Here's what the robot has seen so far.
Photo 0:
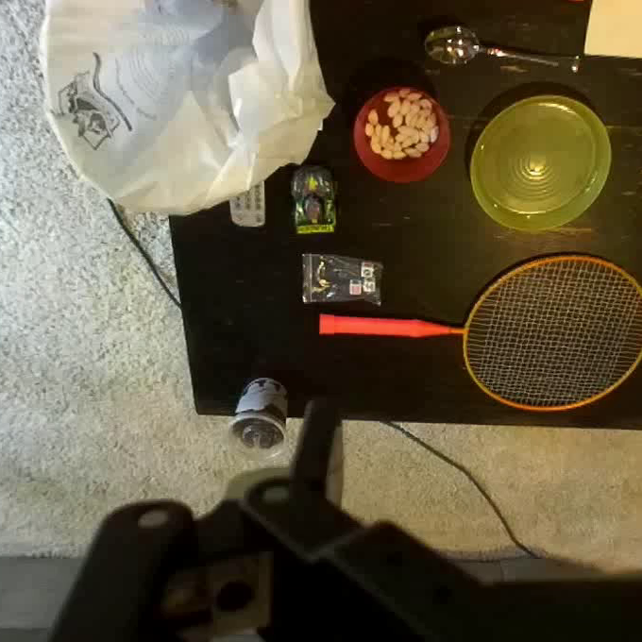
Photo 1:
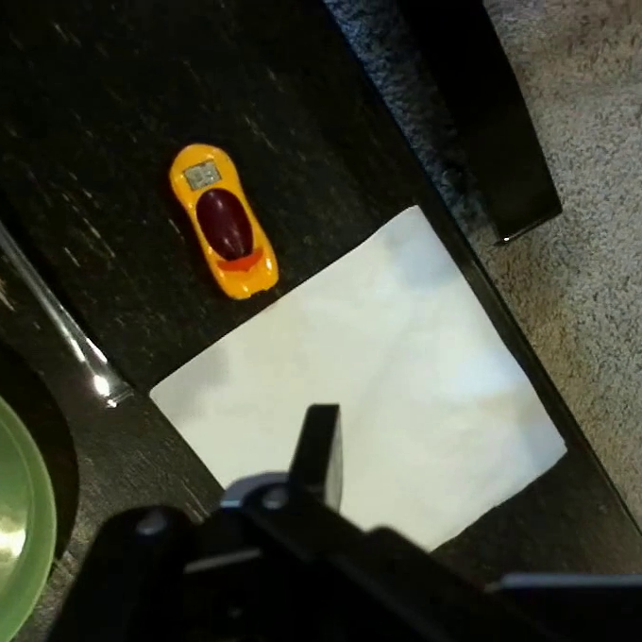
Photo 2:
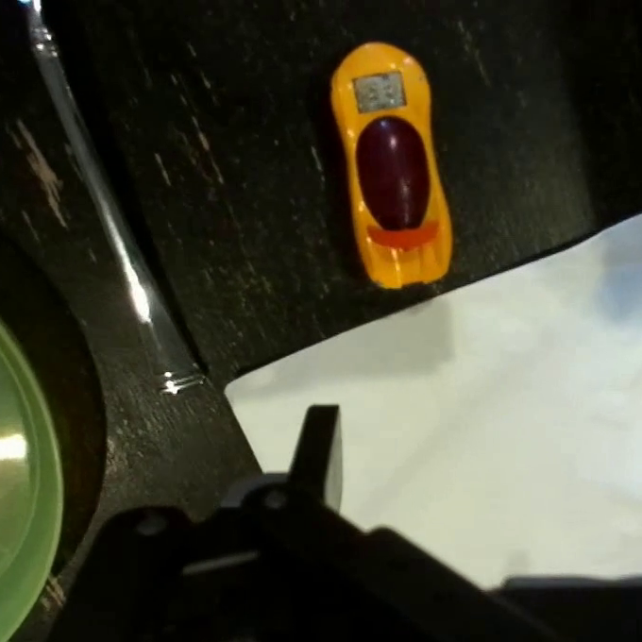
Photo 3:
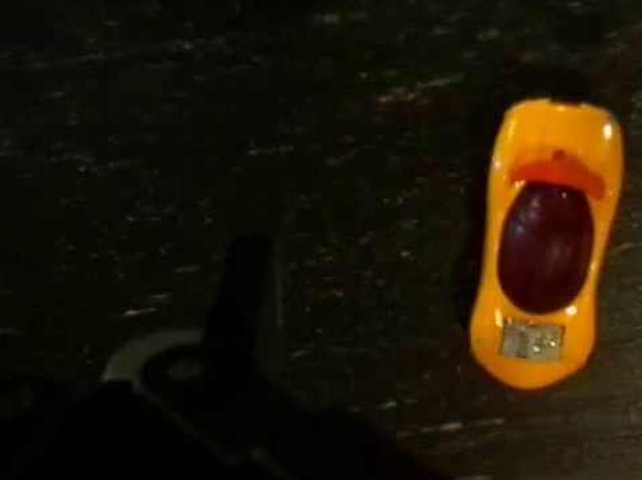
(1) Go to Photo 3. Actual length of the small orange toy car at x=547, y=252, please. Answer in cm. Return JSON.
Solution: {"result_cm": 7.2}
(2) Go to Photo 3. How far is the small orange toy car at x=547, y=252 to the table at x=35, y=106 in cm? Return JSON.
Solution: {"result_cm": 13.3}
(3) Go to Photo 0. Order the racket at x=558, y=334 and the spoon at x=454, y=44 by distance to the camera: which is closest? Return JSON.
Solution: {"result": "spoon"}
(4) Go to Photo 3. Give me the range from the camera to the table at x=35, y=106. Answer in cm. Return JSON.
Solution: {"result_cm": 25.1}
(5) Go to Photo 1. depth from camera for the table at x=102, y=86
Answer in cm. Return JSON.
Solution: {"result_cm": 31.6}
